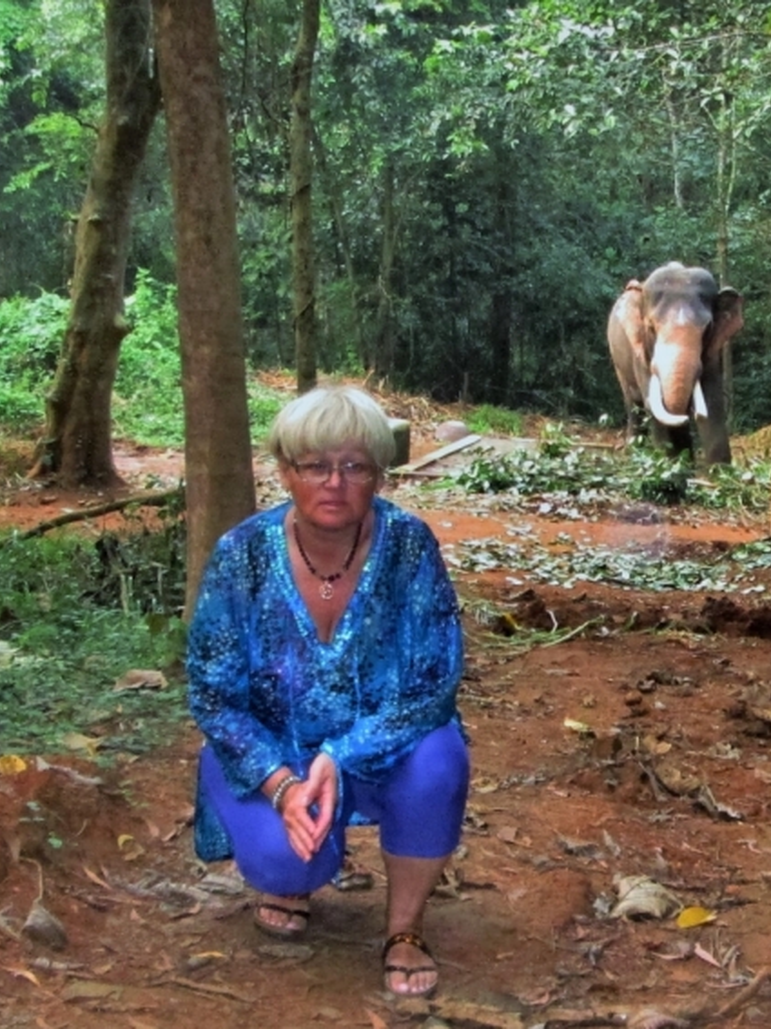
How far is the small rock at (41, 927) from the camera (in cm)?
306.8
